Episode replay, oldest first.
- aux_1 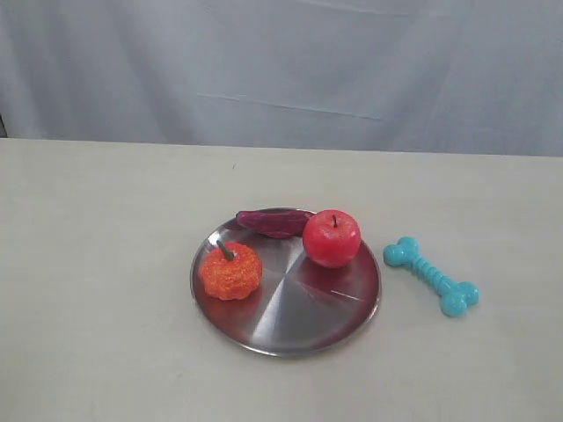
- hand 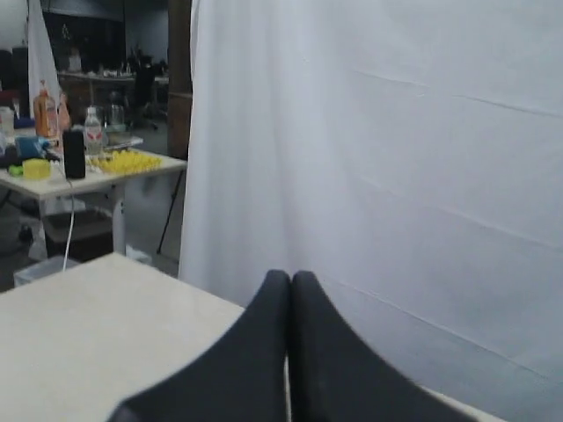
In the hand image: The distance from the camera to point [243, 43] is 107.3cm.
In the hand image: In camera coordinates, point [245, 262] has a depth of 125.7cm.
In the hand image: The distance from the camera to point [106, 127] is 168.3cm.
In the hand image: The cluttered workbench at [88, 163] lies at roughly 155.1cm from the camera.
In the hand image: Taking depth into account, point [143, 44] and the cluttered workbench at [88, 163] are 312.2cm apart.
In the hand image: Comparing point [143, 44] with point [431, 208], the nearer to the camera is point [431, 208].
